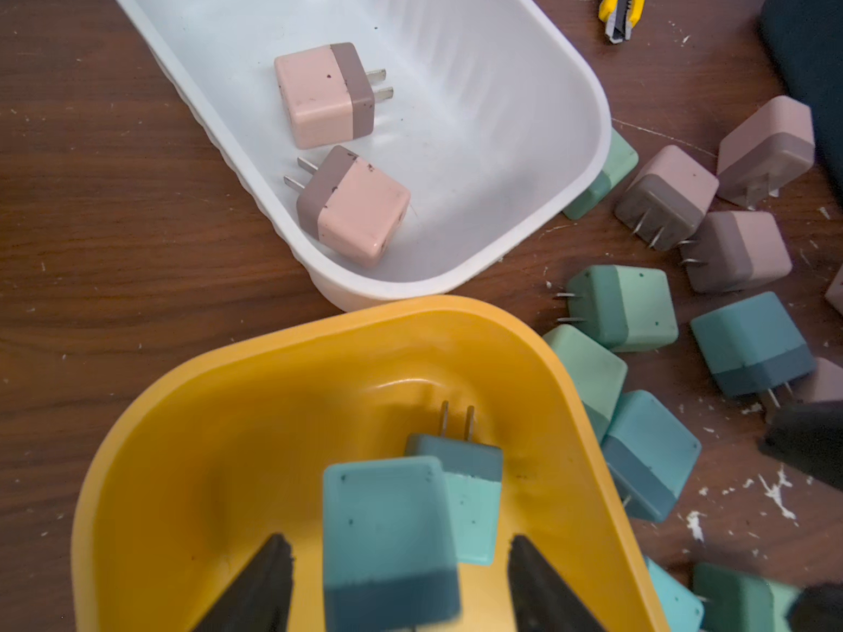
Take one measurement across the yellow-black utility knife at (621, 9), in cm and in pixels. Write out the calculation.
Physical size ≈ 3.1 cm
Edges: (599, 5), (641, 14)
Size in the image = √((641 − 599)² + (14 − 5)²) = 43 px
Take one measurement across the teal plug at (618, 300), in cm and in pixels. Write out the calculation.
Physical size ≈ 4.4 cm
Edges: (618, 266), (618, 351)
Size in the image = 351 − 266 = 85 px
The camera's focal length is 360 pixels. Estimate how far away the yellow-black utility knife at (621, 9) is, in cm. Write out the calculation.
Depth = focal length × physical size / size in the image = 360 × 3.1 / 43 = 26.0 cm
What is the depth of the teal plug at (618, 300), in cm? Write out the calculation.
Depth = focal length × physical size / size in the image = 360 × 4.4 / 85 = 18.6 cm
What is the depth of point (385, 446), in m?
0.178
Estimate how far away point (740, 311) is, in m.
0.203
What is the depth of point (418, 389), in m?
0.188
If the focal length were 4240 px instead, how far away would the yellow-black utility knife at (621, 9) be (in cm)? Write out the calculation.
Depth = focal length × physical size / size in the image = 4240 × 3.1 / 43 = 305.7 cm
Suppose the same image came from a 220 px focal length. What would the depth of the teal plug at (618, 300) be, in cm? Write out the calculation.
Depth = focal length × physical size / size in the image = 220 × 4.4 / 85 = 11.4 cm
